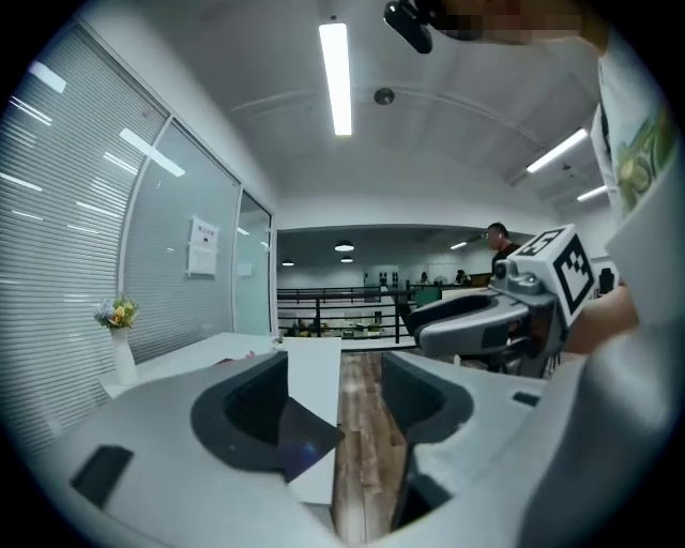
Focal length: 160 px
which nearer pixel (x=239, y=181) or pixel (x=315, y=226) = pixel (x=239, y=181)
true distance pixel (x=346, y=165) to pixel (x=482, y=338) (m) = 3.38
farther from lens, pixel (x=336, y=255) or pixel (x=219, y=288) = pixel (x=336, y=255)
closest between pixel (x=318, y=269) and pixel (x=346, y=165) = pixel (x=346, y=165)
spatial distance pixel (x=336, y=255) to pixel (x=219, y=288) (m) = 3.03
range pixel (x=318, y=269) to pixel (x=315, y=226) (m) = 1.53
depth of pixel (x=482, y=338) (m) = 0.10
